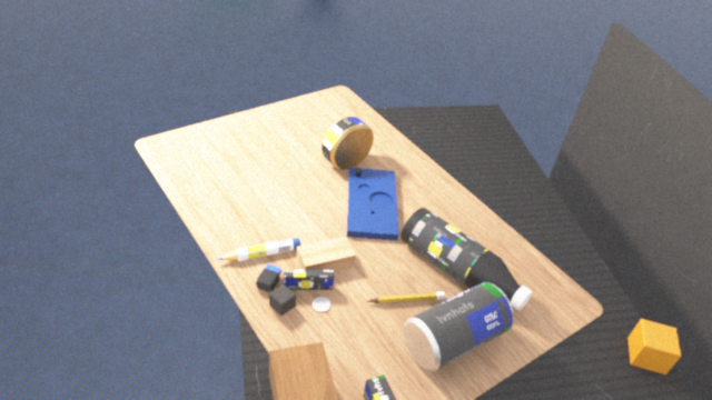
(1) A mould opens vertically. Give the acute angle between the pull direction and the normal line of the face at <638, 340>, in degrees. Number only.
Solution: 89
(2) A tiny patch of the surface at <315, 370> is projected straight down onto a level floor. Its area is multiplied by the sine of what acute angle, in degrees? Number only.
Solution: 90
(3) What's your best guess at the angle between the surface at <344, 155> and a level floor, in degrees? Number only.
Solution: 90
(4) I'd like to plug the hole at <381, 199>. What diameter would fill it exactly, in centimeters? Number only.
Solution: 4
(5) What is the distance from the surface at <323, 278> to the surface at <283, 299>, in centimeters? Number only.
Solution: 6
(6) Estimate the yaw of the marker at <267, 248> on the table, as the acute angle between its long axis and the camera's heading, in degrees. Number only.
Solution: 64
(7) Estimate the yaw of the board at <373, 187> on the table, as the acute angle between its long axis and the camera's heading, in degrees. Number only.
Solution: 4
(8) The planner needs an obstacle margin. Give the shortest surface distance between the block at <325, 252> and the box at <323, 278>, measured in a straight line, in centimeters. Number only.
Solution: 1
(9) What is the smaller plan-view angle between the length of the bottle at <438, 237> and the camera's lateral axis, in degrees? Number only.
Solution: 44
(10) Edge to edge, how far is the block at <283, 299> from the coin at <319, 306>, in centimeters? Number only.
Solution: 2
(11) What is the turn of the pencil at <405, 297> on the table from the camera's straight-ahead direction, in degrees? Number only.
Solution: 76
